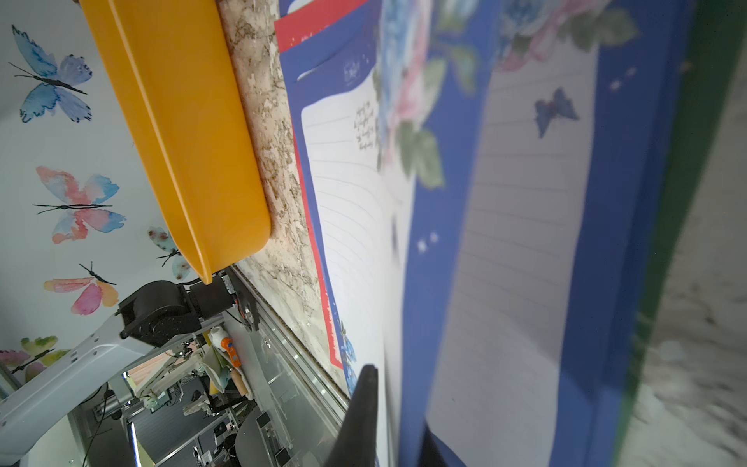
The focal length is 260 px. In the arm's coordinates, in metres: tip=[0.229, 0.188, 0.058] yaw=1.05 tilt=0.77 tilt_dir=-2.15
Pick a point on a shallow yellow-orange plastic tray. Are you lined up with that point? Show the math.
Shallow yellow-orange plastic tray: pixel (159, 41)
Spot straight below the gripper: (450, 310)
Offset right in the image ≈ -0.211 m
Offset up in the image ≈ 0.122 m
Image right, in the arm's axes = (cos(yaw), sin(yaw)) = (cos(1.05), sin(1.05)) = (0.498, 0.867)
Image up, in the arm's axes = (-sin(yaw), cos(yaw)) = (-0.867, 0.498)
Move = offset right × image right + offset up × image up = -0.211 × (0.498, 0.867) + 0.122 × (-0.867, 0.498) = (-0.211, -0.122) m
New position = tip + move = (0.229, 0.188) + (-0.211, -0.122) = (0.018, 0.066) m
Distance to move = √((-0.211)² + (-0.122)²) = 0.244 m
Lined up (within 0.02 m)? 0.244 ≥ 0.02, so no
